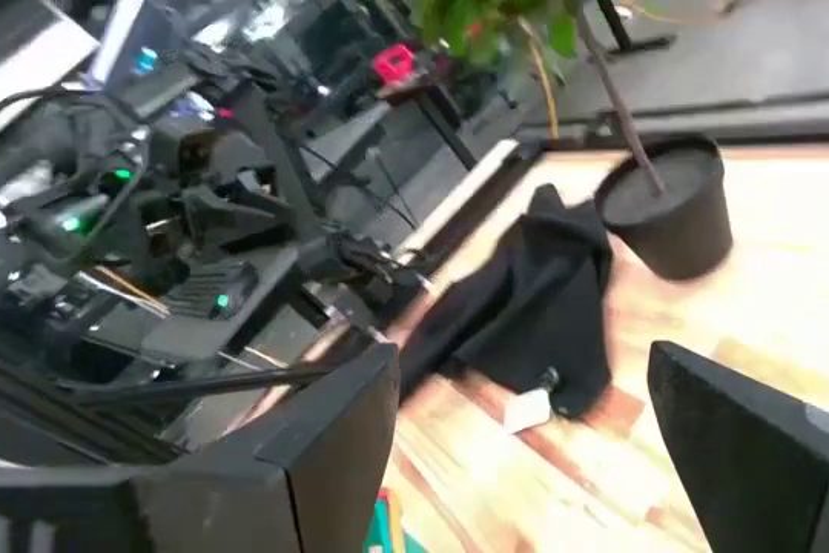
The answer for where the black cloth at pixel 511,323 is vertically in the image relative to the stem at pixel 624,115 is down.
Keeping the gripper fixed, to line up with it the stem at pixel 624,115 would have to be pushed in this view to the left.
